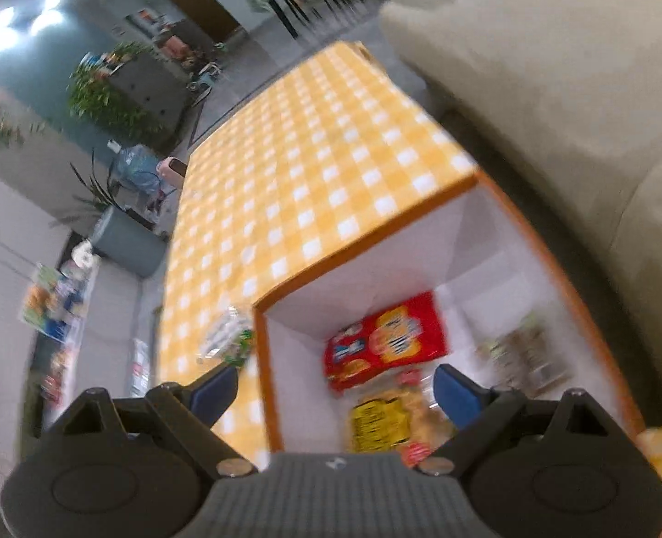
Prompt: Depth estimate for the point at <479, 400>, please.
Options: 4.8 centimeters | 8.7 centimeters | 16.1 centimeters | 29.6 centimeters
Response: 8.7 centimeters

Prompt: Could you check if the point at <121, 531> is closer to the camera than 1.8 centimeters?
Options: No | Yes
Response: No

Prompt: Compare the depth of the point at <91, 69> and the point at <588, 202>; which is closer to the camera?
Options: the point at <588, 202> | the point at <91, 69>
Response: the point at <588, 202>

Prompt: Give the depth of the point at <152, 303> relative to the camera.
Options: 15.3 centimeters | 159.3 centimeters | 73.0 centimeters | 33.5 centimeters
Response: 159.3 centimeters

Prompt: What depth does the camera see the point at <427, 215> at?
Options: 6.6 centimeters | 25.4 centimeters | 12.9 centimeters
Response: 25.4 centimeters

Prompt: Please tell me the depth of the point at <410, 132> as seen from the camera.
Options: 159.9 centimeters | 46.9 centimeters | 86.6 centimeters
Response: 46.9 centimeters

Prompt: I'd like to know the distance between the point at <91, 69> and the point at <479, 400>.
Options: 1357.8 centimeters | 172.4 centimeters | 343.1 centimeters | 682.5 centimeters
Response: 343.1 centimeters

